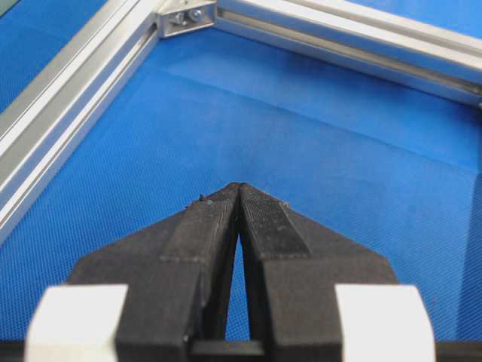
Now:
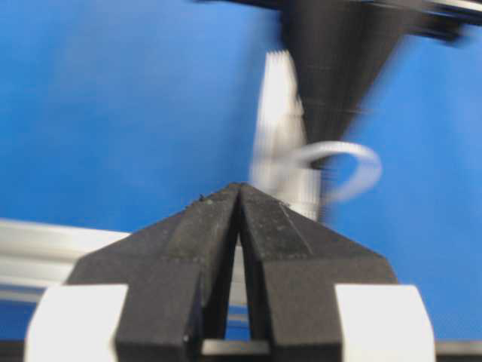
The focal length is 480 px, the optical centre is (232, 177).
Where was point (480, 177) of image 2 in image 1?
out of view
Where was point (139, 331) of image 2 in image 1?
on the gripper
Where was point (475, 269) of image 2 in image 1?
out of view
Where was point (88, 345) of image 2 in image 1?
on the gripper
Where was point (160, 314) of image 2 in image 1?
on the gripper
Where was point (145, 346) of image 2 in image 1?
on the gripper
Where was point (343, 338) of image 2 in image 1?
on the gripper
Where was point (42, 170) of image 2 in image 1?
out of view
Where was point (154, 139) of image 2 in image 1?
out of view
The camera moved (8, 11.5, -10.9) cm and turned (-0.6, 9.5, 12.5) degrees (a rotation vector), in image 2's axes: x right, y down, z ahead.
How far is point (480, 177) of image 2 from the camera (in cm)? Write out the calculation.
Same point in image 1: out of view, so can't triangulate
Depth by eye ≈ 29.5 cm
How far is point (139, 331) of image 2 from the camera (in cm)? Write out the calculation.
Same point in image 1: it moves with the camera, so can't triangulate
Depth by eye ≈ 6.3 cm
